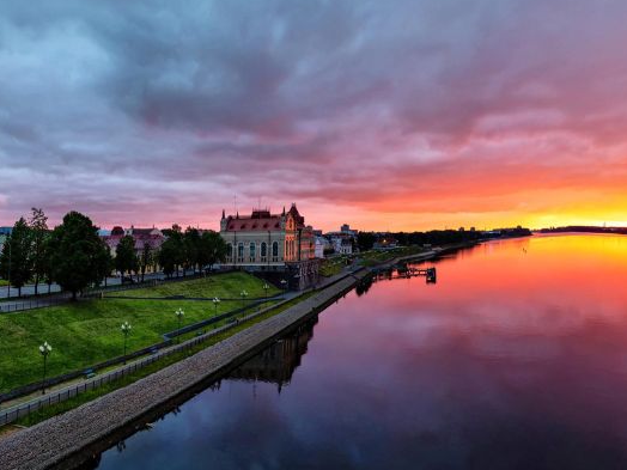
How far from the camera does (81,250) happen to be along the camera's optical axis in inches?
2527

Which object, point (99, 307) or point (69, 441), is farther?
point (99, 307)

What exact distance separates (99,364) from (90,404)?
8.67 metres

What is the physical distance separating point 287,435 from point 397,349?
30.4 metres

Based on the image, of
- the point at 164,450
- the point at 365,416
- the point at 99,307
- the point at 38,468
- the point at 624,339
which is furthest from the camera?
the point at 624,339

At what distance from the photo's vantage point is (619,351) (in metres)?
68.9

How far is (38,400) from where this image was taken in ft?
120

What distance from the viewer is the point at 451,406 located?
4876 cm

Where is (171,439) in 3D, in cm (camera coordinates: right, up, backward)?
(-905, -1299, -4026)

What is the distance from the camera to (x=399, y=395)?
52050 mm

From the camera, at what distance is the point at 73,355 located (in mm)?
48949

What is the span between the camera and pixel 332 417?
1820 inches

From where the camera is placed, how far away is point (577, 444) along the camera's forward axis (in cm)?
4014

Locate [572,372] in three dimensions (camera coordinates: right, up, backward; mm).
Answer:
(23492, -12567, -59113)

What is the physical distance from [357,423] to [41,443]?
20958 mm

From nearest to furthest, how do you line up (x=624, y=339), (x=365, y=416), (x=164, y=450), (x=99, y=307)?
(x=164, y=450) < (x=365, y=416) < (x=99, y=307) < (x=624, y=339)

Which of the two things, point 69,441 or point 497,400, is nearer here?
point 69,441

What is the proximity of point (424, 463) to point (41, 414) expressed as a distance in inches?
867

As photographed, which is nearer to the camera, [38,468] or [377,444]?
[38,468]

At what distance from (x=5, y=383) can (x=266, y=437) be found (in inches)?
676

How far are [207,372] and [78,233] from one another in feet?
75.7

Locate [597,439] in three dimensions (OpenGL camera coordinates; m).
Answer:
(17.85, -12.93, -40.94)

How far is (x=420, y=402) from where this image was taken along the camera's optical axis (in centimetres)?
4988
